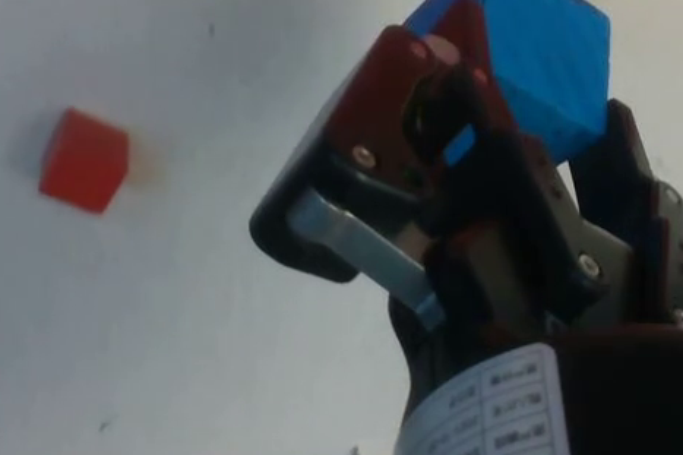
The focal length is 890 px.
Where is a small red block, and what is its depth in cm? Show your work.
Position in the image: (85, 170)
Endpoints: (70, 202), (102, 122)
Size in the image = sqrt((102 - 70)^2 + (202 - 122)^2) = 86 px
True size ≈ 3.8 cm
Depth = focal length * true size / size in the image = 890 * 3.8 / 86 = 39.3 cm
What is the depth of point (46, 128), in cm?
39.7
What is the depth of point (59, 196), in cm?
38.6
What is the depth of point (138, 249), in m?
0.445
